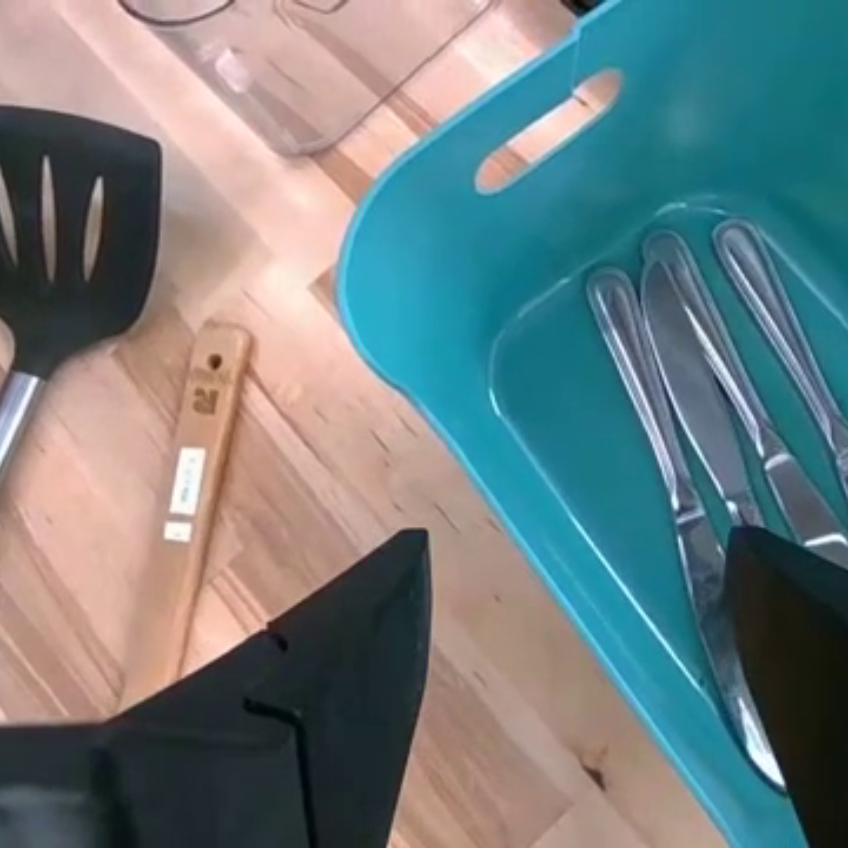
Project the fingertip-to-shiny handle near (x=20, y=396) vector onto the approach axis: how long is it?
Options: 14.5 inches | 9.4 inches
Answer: 9.4 inches
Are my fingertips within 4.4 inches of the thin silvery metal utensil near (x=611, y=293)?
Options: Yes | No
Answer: No
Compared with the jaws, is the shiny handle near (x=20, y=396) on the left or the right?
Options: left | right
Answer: left
